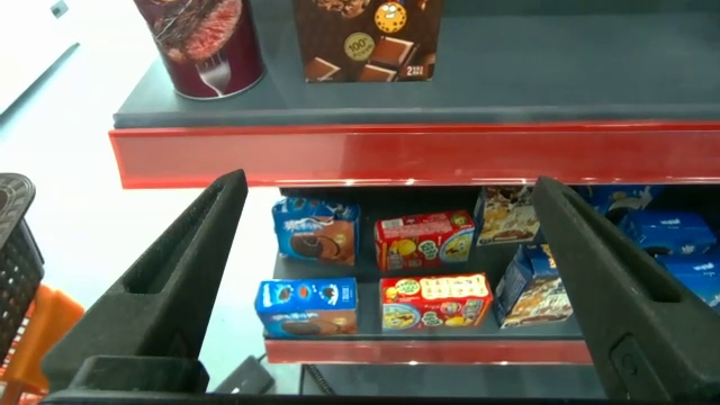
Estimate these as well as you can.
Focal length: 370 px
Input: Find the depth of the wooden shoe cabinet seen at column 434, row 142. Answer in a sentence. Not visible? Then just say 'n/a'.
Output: n/a
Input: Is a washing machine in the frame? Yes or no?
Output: no
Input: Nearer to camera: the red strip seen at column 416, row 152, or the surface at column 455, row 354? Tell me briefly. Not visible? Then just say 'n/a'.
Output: The red strip seen at column 416, row 152, I think.
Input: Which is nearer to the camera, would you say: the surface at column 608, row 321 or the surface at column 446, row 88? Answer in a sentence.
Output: That would be the surface at column 608, row 321.
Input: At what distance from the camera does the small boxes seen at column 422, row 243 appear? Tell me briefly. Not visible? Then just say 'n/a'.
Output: Estimated at 56.9cm.
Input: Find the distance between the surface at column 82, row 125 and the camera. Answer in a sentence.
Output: It's about 172.0cm away.
